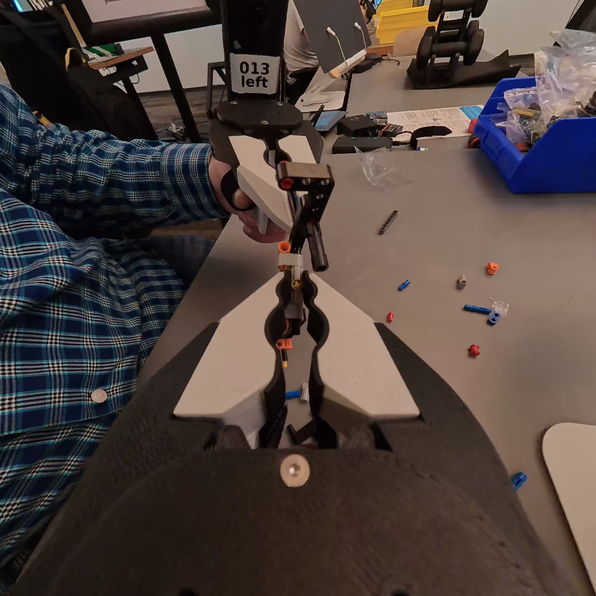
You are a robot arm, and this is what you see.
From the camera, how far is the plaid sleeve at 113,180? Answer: Around 28.2 cm
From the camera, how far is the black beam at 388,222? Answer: Around 36.6 cm
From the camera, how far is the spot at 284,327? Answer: Around 10.8 cm
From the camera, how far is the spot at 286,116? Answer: Around 21.3 cm
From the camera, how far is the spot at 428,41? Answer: Around 78.6 cm
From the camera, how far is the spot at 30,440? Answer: Around 14.8 cm
